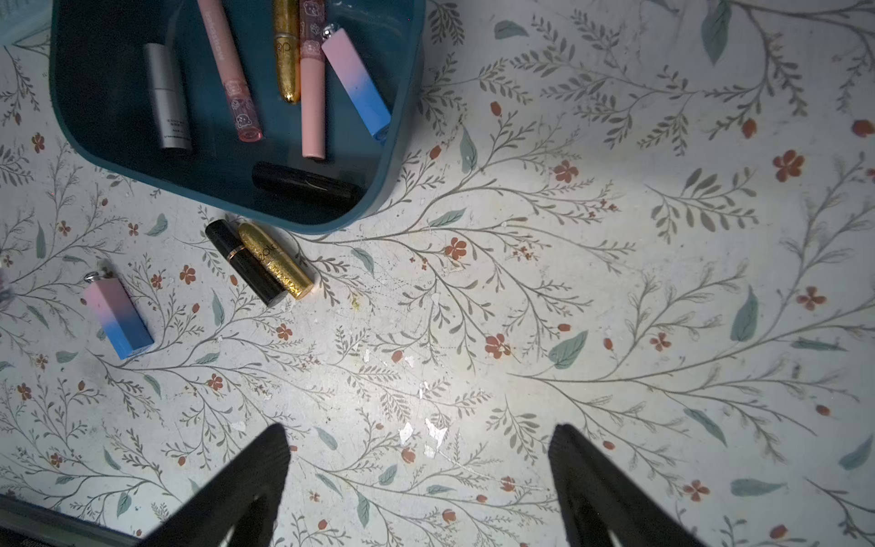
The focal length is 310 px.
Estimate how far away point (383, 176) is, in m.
0.171
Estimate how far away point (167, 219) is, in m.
0.277
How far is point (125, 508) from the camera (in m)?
0.322
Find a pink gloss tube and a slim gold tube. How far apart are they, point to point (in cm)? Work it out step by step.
Pink gloss tube: at (226, 55), depth ≈ 22.9 cm
Slim gold tube: at (256, 240), depth ≈ 24.3 cm
Gap across the image ≈ 12.8 cm
Depth gap = 24.3 - 22.9 = 1.4 cm
Total distance = √(gap across the image² + depth gap²) = √(12.8² + 1.4²) = 12.9 cm
